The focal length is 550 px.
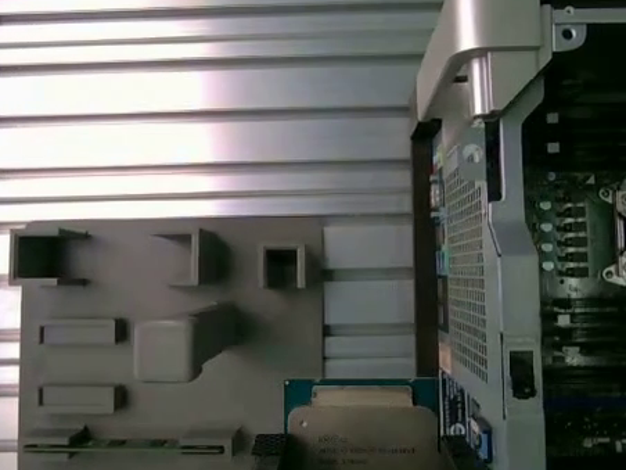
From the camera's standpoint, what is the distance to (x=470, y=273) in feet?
0.915

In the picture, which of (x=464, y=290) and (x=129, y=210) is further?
(x=129, y=210)

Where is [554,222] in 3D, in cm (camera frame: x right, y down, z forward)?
(16.6, -0.9, 37.3)

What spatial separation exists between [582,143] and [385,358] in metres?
0.204

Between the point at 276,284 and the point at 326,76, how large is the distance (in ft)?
0.520

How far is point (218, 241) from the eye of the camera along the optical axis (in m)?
0.399

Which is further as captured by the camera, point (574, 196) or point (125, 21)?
point (125, 21)

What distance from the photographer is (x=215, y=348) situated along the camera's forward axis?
327 mm

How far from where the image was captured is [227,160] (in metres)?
0.409

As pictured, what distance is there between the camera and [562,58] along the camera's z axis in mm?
240

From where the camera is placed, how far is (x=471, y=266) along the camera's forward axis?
10.97 inches

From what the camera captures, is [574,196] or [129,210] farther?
[129,210]

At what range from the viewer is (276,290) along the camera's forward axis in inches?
15.54

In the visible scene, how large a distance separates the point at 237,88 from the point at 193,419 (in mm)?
243

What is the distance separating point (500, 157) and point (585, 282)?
0.174 m

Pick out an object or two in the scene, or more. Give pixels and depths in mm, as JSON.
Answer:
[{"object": "grey holder", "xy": [166, 354], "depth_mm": 255}, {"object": "cpu", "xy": [362, 451], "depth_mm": 151}]

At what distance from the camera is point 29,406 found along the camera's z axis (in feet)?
1.298

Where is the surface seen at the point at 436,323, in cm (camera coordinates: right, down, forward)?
(8.5, 6.1, 37.4)
